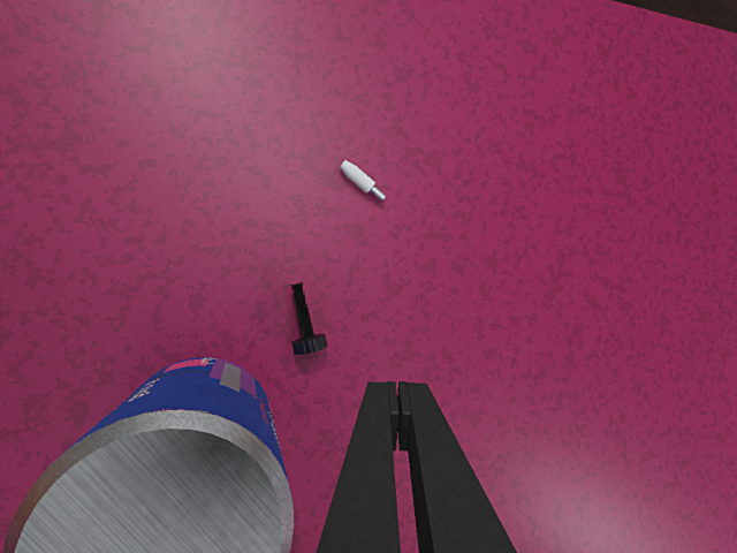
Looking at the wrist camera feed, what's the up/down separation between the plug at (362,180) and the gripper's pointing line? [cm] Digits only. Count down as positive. -4.7
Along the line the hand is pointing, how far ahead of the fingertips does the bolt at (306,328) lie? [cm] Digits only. 9.7
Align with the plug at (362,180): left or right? left
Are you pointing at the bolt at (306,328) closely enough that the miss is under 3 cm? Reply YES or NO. NO
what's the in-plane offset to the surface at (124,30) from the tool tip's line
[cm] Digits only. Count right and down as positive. [-13.9, -12.5]
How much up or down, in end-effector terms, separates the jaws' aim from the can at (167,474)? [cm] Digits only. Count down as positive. +1.4
